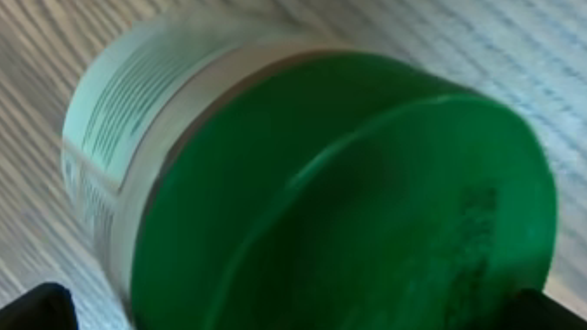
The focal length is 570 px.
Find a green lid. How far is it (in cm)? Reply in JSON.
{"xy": [351, 224], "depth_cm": 7.4}
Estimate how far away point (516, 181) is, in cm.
8.6
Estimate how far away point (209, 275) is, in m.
0.071
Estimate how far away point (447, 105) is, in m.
0.076
